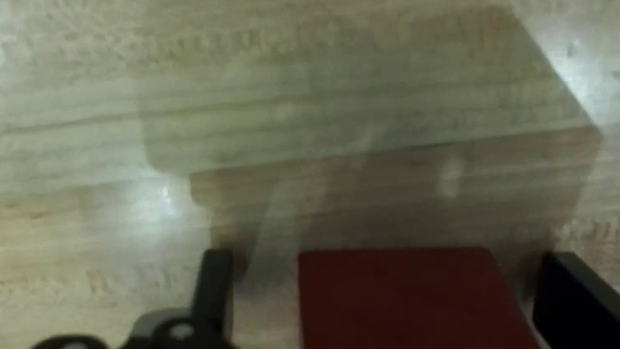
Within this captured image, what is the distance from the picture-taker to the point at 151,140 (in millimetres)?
141

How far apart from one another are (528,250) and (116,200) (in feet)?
0.348

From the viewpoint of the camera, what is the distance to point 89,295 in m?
0.162

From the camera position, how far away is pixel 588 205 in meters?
0.155

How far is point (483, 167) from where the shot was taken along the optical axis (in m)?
0.148

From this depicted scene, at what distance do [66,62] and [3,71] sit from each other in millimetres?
14

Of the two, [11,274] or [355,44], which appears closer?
[355,44]

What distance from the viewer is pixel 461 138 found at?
0.144 meters

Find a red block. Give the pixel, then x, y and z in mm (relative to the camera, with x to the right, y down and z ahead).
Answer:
(419,316), at (24, 32, 135)

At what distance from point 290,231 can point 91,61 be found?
0.062 metres

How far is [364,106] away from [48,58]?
70 mm

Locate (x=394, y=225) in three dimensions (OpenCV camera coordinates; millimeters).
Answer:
(21, 13, 155)

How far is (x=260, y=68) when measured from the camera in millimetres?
134

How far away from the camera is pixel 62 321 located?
16.6cm

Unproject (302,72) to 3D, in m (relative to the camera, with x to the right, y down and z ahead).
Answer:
(-0.002, -0.022, 0.135)

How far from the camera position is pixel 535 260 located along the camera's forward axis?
16.2 centimetres

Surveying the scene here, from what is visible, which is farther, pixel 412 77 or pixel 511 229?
pixel 511 229
